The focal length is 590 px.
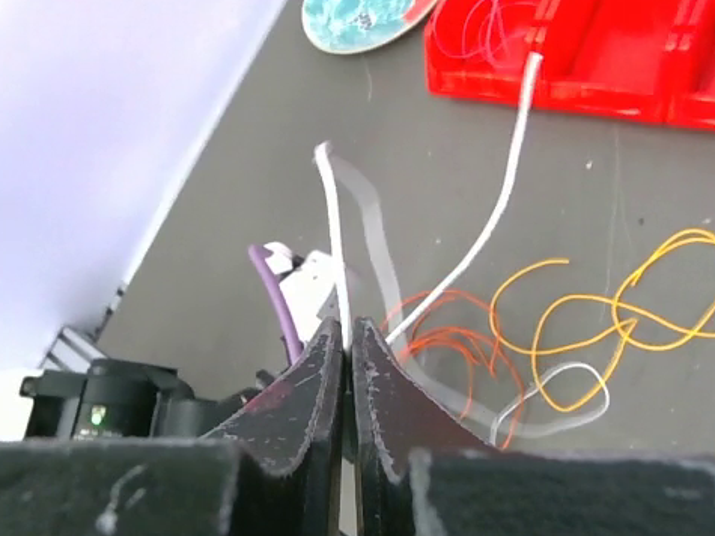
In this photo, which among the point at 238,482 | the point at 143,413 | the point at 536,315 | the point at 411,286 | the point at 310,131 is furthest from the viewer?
the point at 310,131

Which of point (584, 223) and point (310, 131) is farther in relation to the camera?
point (310, 131)

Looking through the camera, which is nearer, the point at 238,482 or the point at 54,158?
the point at 238,482

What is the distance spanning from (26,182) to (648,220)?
2.329 feet

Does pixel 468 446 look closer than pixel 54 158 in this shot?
Yes

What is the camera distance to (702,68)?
0.511 meters

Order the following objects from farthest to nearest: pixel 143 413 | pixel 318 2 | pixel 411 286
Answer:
pixel 318 2 > pixel 411 286 > pixel 143 413

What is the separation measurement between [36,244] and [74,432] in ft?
1.684

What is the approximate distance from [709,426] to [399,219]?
0.337m

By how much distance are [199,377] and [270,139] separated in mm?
314

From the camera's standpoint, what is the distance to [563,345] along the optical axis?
50.3cm

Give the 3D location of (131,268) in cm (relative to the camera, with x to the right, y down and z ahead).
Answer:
(-32.6, 0.1, 85.5)

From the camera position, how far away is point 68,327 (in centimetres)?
83.3

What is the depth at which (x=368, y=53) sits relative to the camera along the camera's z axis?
74.0cm

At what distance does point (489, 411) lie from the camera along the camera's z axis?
513 millimetres

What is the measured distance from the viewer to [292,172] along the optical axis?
73.0 cm

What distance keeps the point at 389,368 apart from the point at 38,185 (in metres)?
0.774

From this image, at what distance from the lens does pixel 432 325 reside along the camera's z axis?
567mm

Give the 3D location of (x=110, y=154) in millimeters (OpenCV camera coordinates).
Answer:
(-340, -157, 807)

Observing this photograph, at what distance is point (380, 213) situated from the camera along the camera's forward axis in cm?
64.3

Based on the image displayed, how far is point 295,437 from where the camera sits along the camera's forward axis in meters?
0.077

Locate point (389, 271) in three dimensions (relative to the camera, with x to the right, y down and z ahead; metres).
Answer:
(0.033, 0.004, 0.613)

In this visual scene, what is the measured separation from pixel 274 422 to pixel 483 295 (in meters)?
0.488
